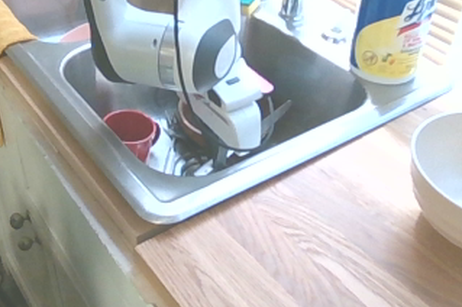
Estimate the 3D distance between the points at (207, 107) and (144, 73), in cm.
17.4
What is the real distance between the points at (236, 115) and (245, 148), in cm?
5.4
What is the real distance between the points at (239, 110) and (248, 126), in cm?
2.6
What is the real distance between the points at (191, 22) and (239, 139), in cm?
19.3
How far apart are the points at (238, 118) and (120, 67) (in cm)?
17.8
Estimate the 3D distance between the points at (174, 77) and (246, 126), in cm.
15.5
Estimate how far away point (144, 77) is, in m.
0.733
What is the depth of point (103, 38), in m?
0.730
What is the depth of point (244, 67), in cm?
81.9
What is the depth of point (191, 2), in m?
0.716
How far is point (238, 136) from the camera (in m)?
0.803
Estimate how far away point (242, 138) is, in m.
0.806
